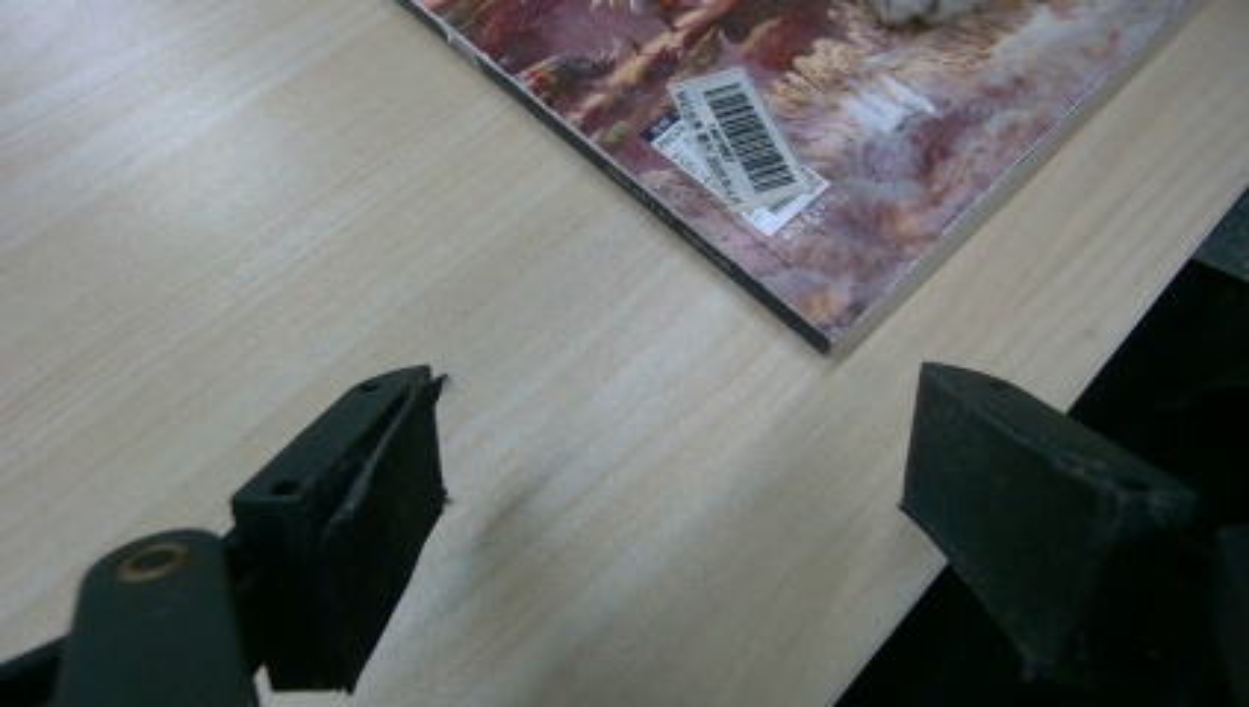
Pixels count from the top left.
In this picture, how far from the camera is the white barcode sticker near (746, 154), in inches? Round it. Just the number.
6

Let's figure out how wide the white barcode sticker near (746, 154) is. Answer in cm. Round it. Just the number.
2

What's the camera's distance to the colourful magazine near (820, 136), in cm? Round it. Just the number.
14

